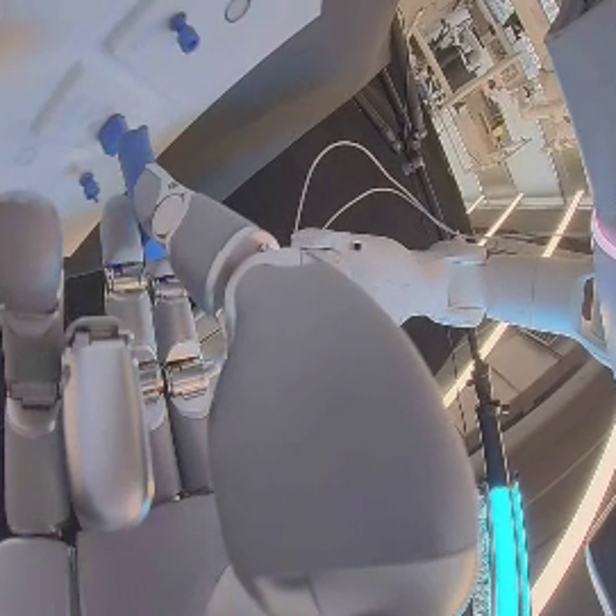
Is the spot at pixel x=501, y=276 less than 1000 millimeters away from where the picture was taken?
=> yep
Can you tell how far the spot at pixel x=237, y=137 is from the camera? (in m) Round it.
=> 0.43 meters
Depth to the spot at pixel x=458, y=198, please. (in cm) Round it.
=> 145 centimeters
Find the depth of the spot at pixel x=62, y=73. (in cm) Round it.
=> 12 centimeters
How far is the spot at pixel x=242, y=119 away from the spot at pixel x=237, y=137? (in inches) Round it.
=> 2 inches
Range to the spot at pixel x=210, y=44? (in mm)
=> 196 millimeters
